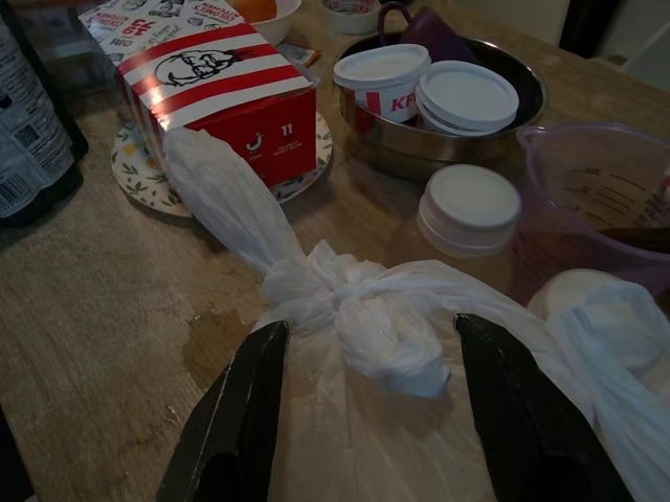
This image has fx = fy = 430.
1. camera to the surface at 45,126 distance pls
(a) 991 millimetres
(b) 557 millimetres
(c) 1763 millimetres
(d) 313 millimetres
d
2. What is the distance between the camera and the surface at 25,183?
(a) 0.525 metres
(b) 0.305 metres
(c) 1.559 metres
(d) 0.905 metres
b
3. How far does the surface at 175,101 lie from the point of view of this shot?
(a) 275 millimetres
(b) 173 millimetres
a
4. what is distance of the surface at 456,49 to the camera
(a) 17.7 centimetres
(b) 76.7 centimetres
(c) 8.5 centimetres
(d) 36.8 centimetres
d
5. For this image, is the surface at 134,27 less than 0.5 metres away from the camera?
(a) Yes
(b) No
a
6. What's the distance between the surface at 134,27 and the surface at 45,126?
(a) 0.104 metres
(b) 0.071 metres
a
